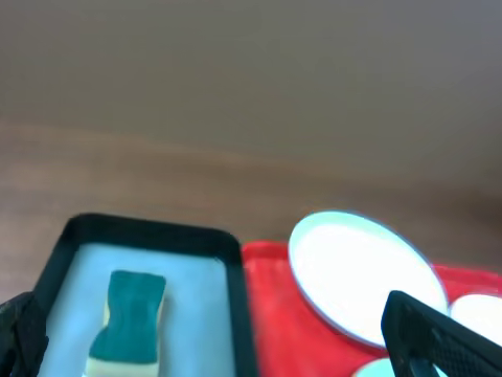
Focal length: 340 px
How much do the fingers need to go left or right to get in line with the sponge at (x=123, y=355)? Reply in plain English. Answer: The left/right displacement of the sponge at (x=123, y=355) relative to the tool tip is 6.7cm left.
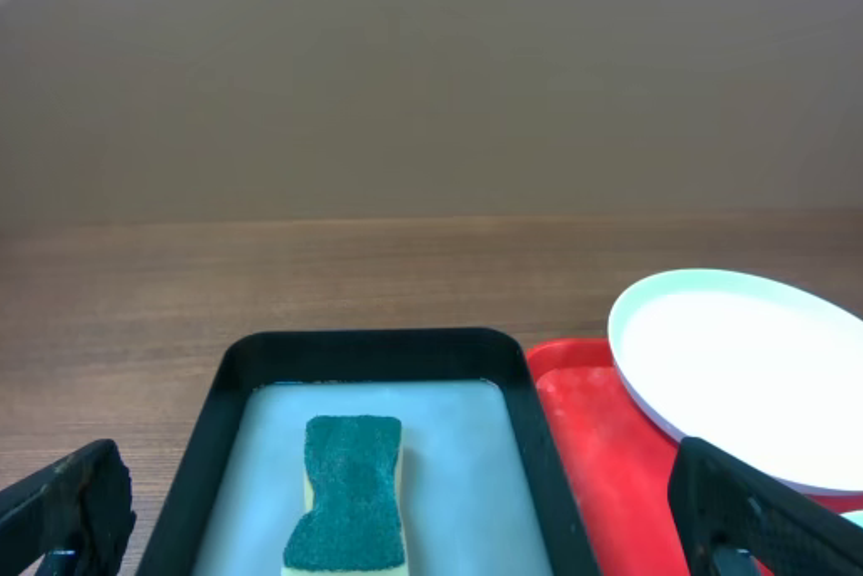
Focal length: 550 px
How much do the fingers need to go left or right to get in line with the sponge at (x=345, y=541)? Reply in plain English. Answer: The left/right displacement of the sponge at (x=345, y=541) relative to the tool tip is 2.3cm left.
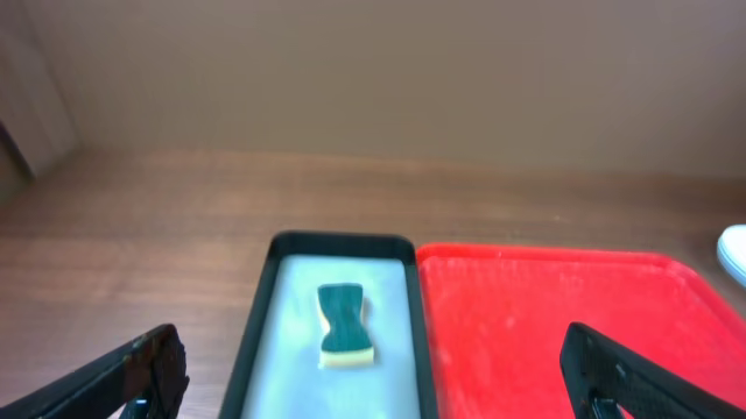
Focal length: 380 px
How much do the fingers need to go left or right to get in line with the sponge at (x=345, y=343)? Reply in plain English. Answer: The left/right displacement of the sponge at (x=345, y=343) relative to the tool tip is 2.8cm left.
